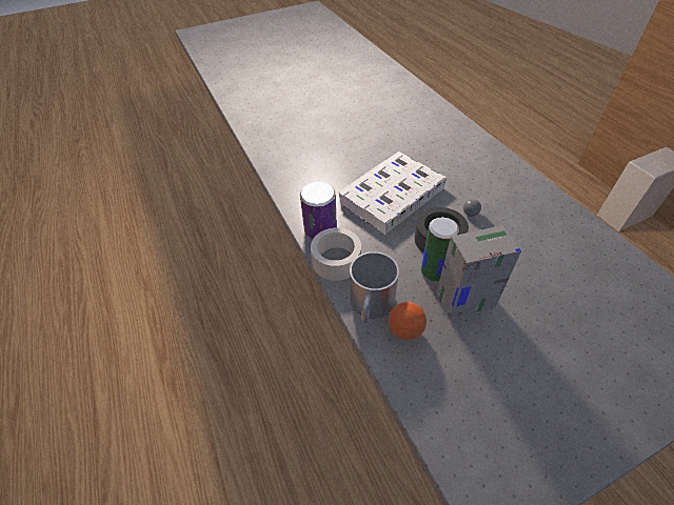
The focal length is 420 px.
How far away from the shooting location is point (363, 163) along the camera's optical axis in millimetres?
1105

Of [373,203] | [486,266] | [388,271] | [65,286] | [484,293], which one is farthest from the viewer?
[65,286]

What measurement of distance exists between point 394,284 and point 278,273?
1090 millimetres

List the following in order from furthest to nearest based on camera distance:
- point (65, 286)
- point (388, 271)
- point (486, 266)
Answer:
point (65, 286), point (388, 271), point (486, 266)

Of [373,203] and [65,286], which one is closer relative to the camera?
[373,203]

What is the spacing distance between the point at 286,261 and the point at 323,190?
0.976 metres

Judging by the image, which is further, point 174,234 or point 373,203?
point 174,234

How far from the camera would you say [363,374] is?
1.472 m

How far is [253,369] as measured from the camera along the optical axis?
4.901 feet

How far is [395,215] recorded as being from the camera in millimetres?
927

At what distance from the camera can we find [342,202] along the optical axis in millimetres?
996

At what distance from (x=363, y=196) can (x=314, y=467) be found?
851 millimetres

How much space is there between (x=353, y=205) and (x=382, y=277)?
0.217 m

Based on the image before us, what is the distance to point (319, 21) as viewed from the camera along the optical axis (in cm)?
172.2

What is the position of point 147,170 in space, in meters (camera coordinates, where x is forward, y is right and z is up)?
(2.255, -1.008, 0.435)

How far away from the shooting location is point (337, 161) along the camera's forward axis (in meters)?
1.114

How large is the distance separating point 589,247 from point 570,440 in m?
0.427

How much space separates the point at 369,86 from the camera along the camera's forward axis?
136.5 centimetres

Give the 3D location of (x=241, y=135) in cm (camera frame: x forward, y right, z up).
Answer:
(120.7, -27.2, 33.5)

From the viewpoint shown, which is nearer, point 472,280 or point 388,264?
point 472,280

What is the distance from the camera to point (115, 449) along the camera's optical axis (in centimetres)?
133.1

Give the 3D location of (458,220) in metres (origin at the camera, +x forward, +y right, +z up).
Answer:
(0.893, 0.257, 0.068)
